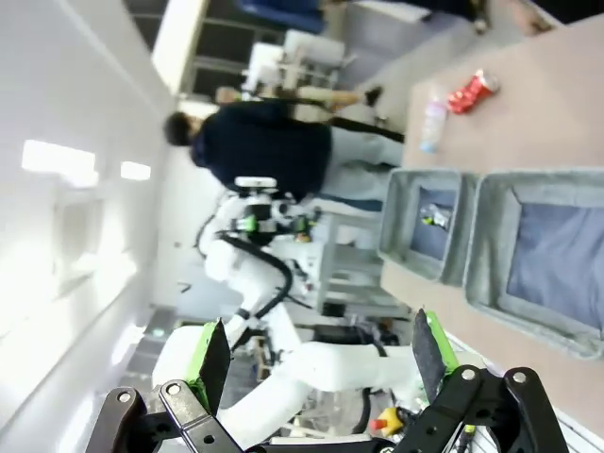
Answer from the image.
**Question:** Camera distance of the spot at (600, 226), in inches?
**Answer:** About 13.4 in.

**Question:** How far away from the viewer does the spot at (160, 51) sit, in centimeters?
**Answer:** About 545.0 cm.

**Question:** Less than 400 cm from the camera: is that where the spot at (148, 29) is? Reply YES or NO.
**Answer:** NO.

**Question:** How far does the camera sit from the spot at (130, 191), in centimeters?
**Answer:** About 402.1 cm.

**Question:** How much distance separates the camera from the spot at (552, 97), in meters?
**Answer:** About 0.436 m.

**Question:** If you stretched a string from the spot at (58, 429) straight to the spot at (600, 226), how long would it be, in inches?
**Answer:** About 131.1 in.

